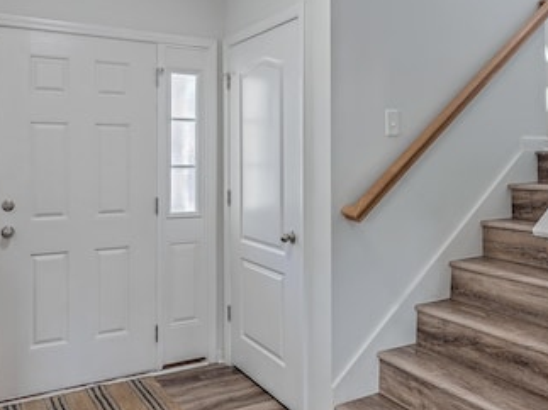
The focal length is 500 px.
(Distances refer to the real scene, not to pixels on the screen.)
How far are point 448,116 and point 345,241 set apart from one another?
824 mm

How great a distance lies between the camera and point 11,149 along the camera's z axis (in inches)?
98.8

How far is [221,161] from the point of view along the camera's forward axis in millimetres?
3166

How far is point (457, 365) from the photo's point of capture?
93.1 inches

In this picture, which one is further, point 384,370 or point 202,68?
point 202,68

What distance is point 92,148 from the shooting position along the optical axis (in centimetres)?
275

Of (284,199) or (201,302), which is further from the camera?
(201,302)

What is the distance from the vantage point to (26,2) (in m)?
2.49

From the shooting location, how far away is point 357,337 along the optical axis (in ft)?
7.98

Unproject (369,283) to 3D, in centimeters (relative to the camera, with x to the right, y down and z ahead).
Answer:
(43, 36, 245)

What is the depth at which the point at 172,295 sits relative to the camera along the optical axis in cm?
310

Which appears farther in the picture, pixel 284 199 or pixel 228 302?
pixel 228 302

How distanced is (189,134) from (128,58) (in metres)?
0.60

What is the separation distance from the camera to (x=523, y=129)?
301 cm

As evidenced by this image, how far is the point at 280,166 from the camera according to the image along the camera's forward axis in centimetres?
264

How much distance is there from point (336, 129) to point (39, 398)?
83.5 inches

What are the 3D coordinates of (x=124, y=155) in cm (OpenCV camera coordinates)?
(-89, -30, 285)

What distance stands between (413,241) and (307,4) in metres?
1.27

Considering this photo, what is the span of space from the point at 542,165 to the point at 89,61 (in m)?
2.68

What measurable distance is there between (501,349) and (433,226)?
668 millimetres

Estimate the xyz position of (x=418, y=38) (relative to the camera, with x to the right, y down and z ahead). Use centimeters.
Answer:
(71, -84, 253)
